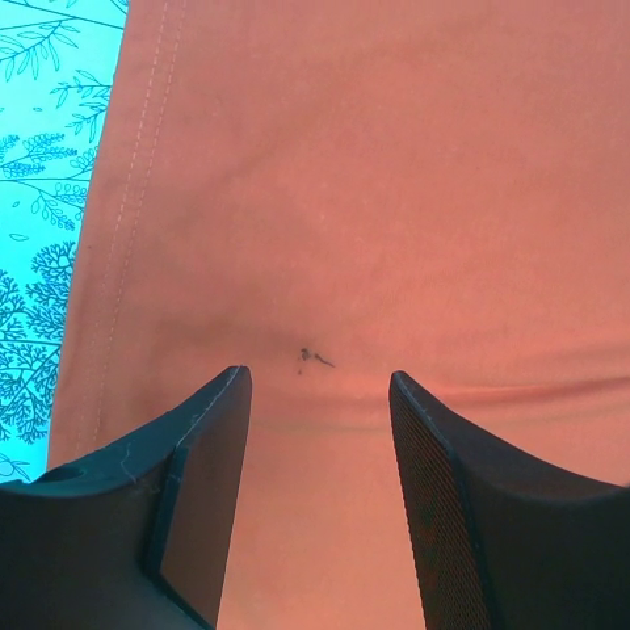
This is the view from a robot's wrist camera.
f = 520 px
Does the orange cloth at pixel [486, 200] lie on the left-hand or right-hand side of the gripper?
right
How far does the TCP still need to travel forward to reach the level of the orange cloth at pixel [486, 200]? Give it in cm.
about 8.7 centimetres
